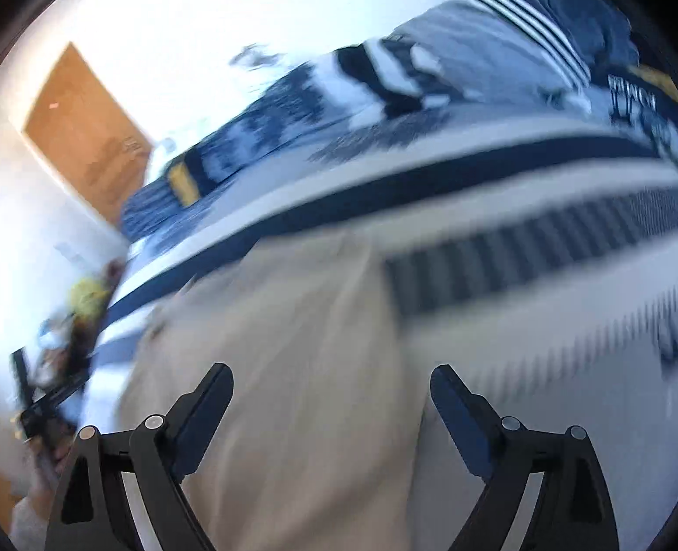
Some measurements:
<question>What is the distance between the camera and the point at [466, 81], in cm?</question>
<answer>40.6 centimeters from the camera.</answer>
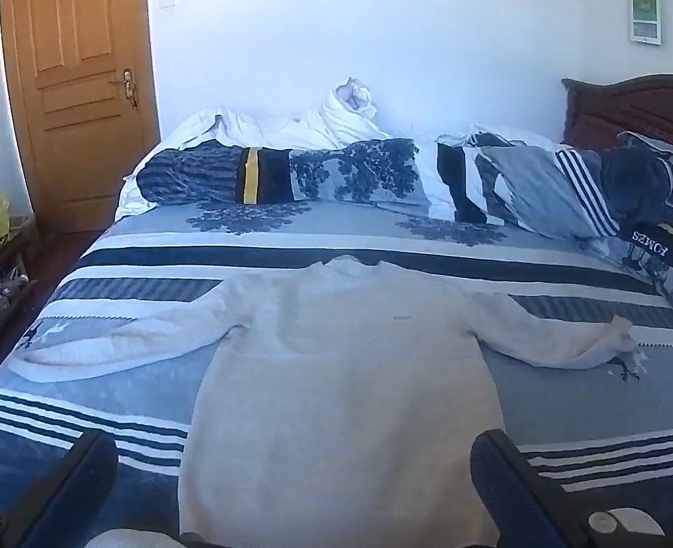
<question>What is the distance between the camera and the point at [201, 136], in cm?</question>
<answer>156.0 centimeters from the camera.</answer>
